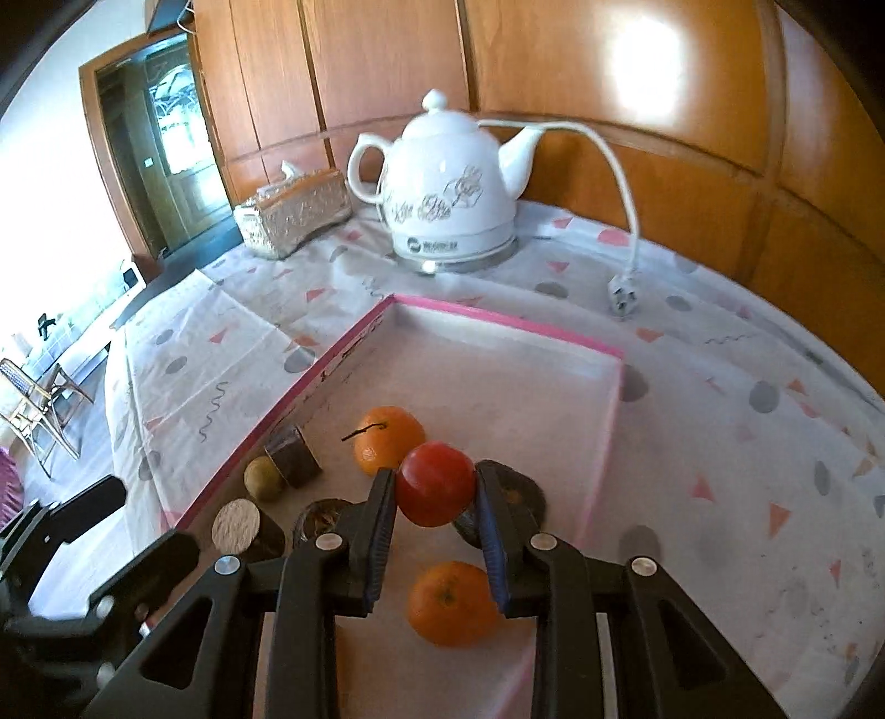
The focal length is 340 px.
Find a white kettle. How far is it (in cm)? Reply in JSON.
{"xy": [449, 186], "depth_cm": 28.3}
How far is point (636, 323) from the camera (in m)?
0.261
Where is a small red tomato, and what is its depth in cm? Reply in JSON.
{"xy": [435, 478], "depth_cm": 11.1}
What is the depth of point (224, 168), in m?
0.966
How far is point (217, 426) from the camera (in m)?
0.238
